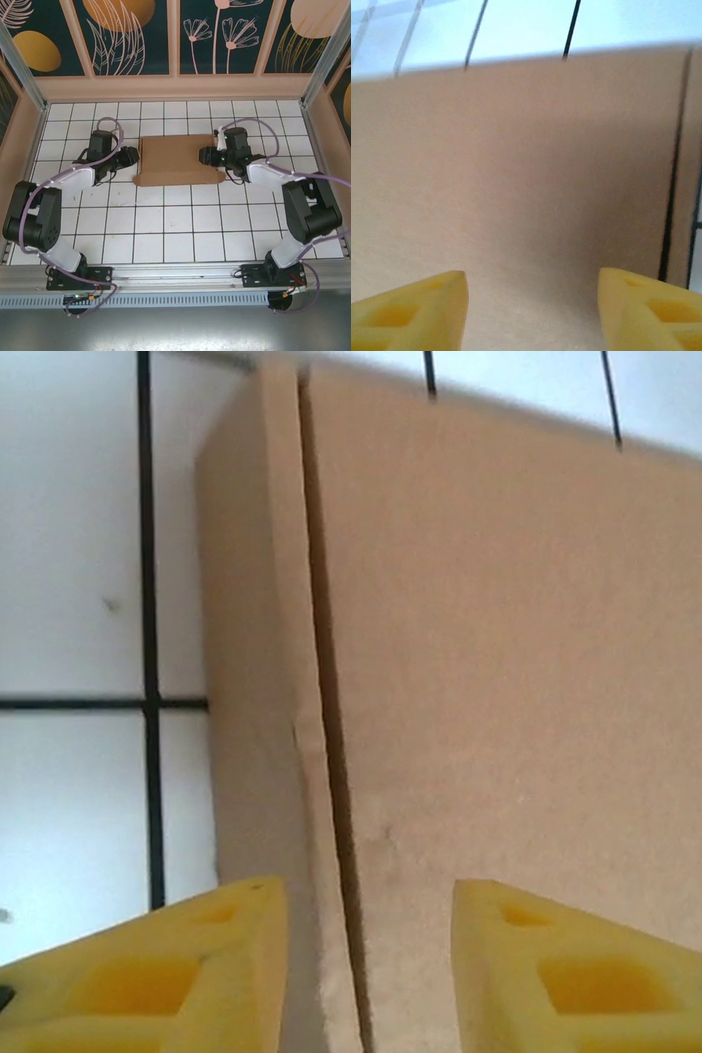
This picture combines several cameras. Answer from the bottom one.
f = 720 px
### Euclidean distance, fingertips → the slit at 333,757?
Approximately 50 millimeters

